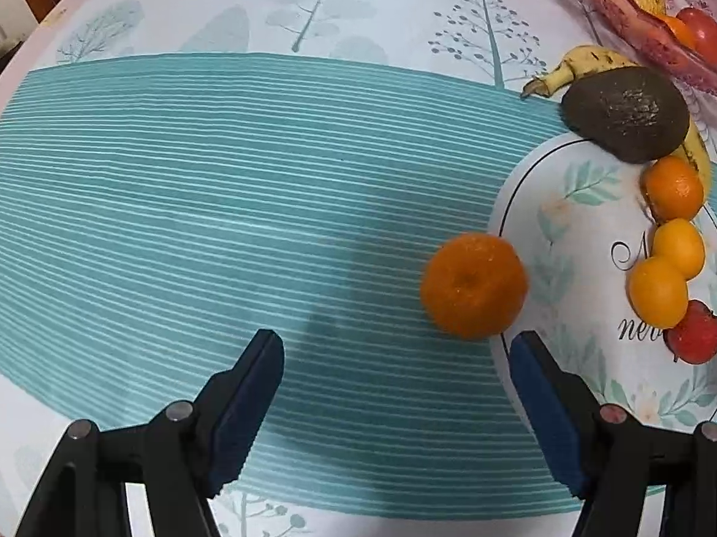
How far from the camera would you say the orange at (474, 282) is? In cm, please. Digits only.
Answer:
13.0
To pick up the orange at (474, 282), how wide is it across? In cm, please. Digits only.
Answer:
3.9
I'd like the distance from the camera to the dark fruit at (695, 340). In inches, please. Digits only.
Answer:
5.4
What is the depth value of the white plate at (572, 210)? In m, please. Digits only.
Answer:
0.184
